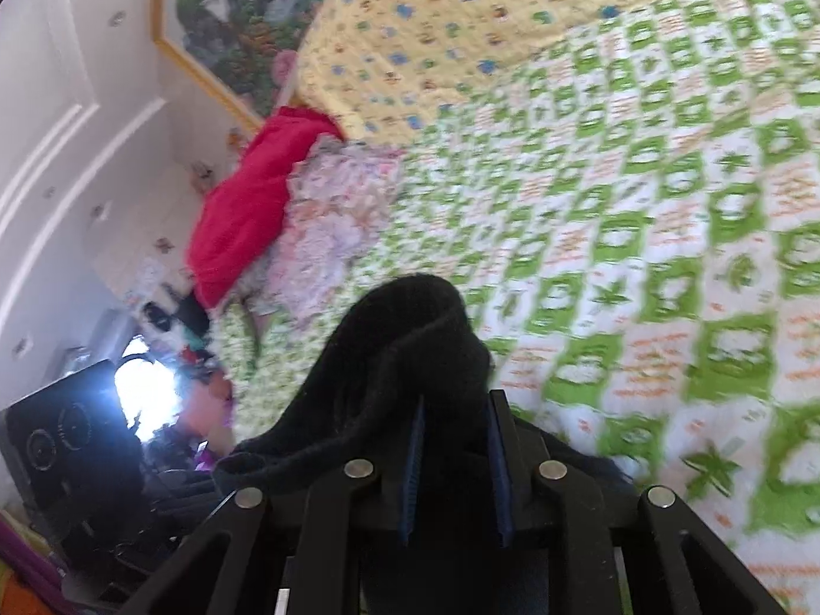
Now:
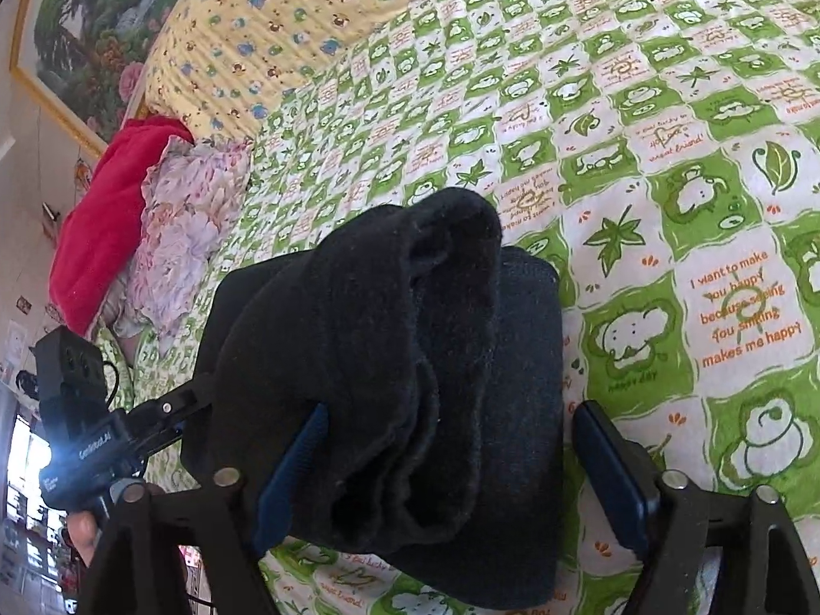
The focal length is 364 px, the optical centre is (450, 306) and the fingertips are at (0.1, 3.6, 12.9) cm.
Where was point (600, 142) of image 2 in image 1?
[749, 314]
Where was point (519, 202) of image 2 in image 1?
[643, 364]
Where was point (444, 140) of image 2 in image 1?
[591, 233]
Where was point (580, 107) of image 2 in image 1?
[741, 239]
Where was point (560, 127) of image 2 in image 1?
[713, 264]
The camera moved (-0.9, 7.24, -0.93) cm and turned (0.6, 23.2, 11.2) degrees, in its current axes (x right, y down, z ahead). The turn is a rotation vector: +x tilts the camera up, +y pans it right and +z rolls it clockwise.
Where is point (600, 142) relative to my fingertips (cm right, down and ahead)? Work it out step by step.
In image 1: (749, 314)
Lens distortion: too large to triangulate
Estimated depth ≈ 16.7 cm
Right of the camera ≈ 8.0 cm
Down from the camera ≈ -8.7 cm
From the fingertips = (right, down, depth) - fingertips = (8.0, -8.7, 16.7) - (0.1, 3.6, 12.9) = (7.9, -12.3, 3.8) cm
Is that point where the fingertips would close? no
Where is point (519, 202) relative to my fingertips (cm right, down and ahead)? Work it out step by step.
In image 1: (643, 364)
Lens distortion: noticeable, but triangulation still works here
Without the rotation = (643, 364) rotated by (-0.6, -23.2, -11.2) degrees = (488, 340)
Disparity in y = 340 - 202 = 138 px
Pixels from centre = 340 - 306 = 34 px
Depth = (focal length · move down - pixels from centre · move ahead) / disparity = (364 · 7.24 - 34 · (-0.93)) / 138 = (2635.36 - (-31.62)) / 138 = 2666.98 / 138 = 19.3 cm
Right of the camera ≈ 3.8 cm
Down from the camera ≈ -5.7 cm
From the fingertips = (right, down, depth) - fingertips = (3.8, -5.7, 19.3) - (0.1, 3.6, 12.9) = (3.7, -9.3, 6.4) cm
Is that point where the fingertips would close? no
